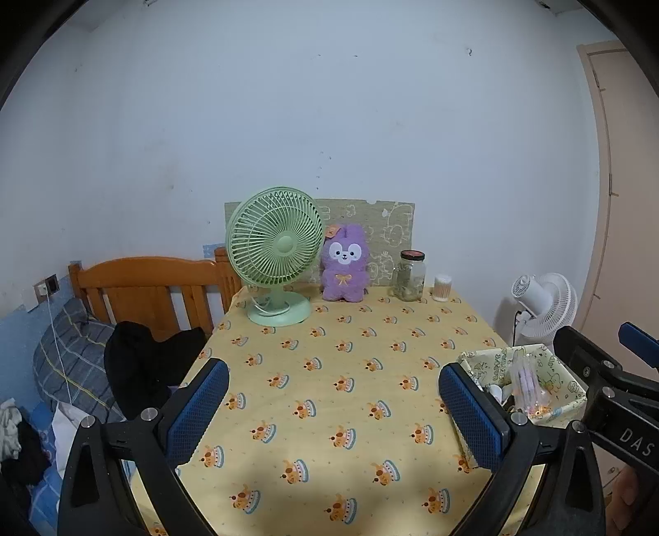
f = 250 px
- the purple plush toy physical width: 12.3 cm
- nearest pick (the green desk fan, the purple plush toy): the green desk fan
- length of the purple plush toy: 22.0 cm
